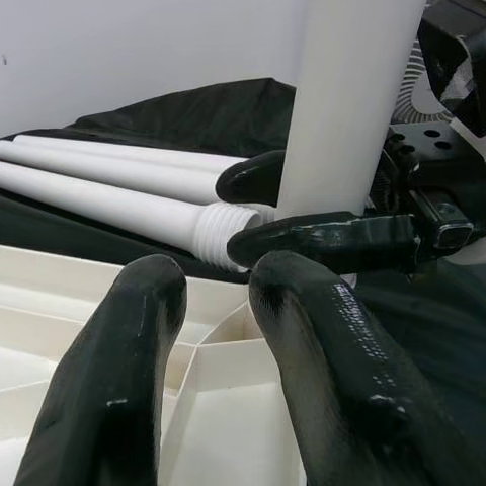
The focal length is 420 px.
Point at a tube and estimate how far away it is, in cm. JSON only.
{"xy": [358, 41], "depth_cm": 13.2}
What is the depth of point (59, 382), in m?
0.063
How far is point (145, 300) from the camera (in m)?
0.073
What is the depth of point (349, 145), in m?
0.151
